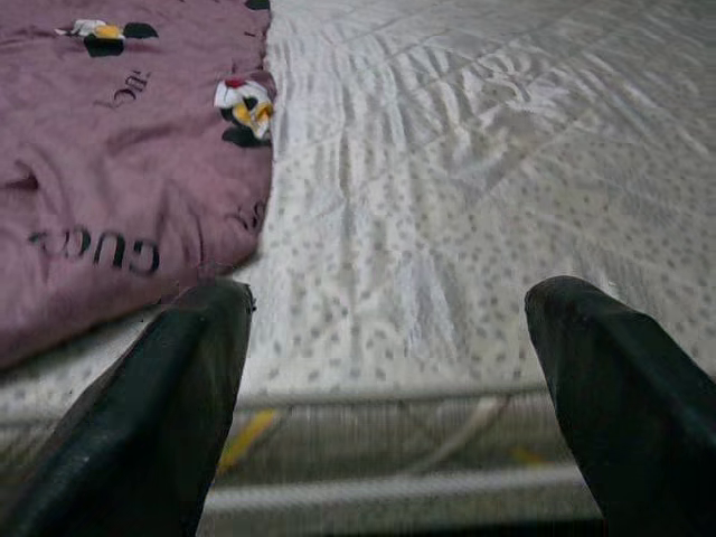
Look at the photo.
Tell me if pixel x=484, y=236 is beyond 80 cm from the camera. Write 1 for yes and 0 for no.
0
